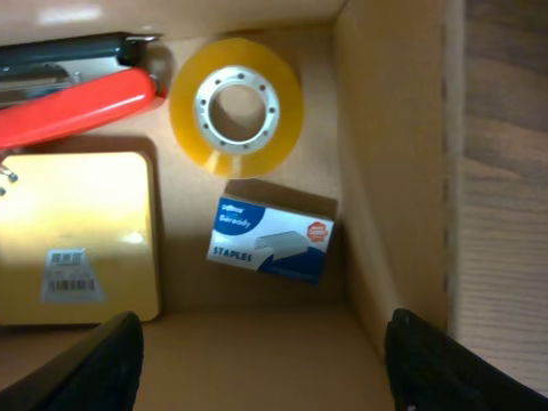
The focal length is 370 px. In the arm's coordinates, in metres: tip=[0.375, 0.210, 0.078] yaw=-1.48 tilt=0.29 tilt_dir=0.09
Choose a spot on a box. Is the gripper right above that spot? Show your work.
Box: pixel (270, 240)
Going straight down, the gripper lands at: (260, 257)
Error right in the image ≈ 0.004 m
Error up in the image ≈ 0.009 m
Image right, in the arm's axes = (cos(yaw), sin(yaw)) = (cos(-1.48), sin(-1.48)) = (0.091, -0.996)
Image up, in the arm's axes = (-sin(yaw), cos(yaw)) = (0.996, 0.091)
Move = error right × image right + error up × image up = 0.004 × (0.091, -0.996) + 0.009 × (0.996, 0.091) = (0.009, -0.003) m
Goal = tip + move = (0.375, 0.210) + (0.009, -0.003) = (0.384, 0.207) m
Distance to move = √(0.009² + (-0.003)²) = 0.009 m
Lined up (within 0.02 m)? 0.009 < 0.02, so yes
